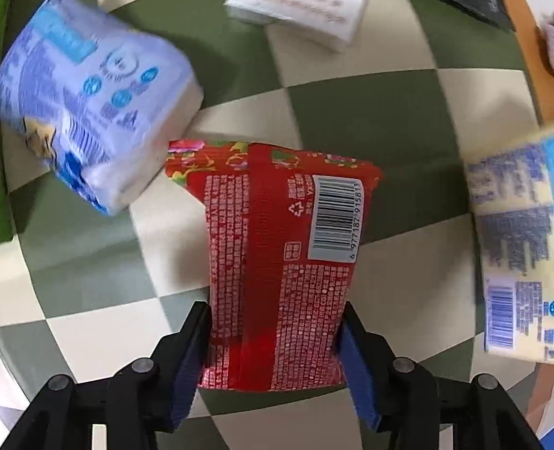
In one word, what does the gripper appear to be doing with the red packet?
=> Grasping
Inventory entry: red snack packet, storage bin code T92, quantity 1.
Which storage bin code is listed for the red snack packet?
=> Bin code T92
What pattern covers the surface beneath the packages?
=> It has a checkered pattern of dark green and pale squares.
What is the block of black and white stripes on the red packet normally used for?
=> It is a barcode, scanned to identify the product, for example at a checkout.
Compare the depth of point x=245, y=195 and point x=116, y=325; which is closer to the camera?
=> Point x=245, y=195
the depth at the checkered desk located at x=365, y=104? (in cm) Round it.
=> Approximately 11 cm
Give me the range from the camera to point x=313, y=32. (in cm) Round it.
=> Approximately 10 cm
Depth to point x=291, y=255, please. (in cm) Round it.
=> Approximately 9 cm
